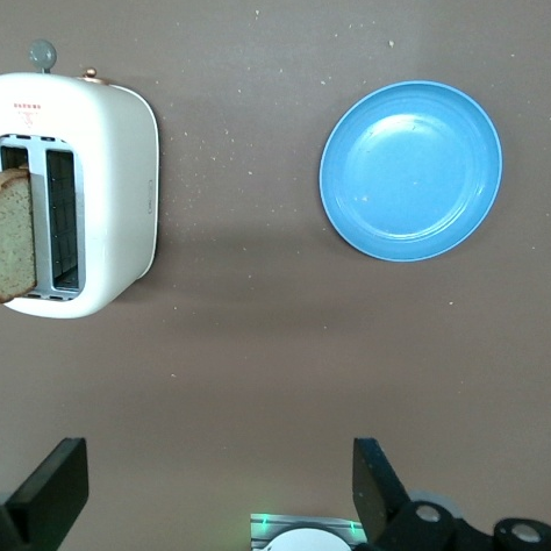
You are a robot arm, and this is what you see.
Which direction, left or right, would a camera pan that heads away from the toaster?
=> right
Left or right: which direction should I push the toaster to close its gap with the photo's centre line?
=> right
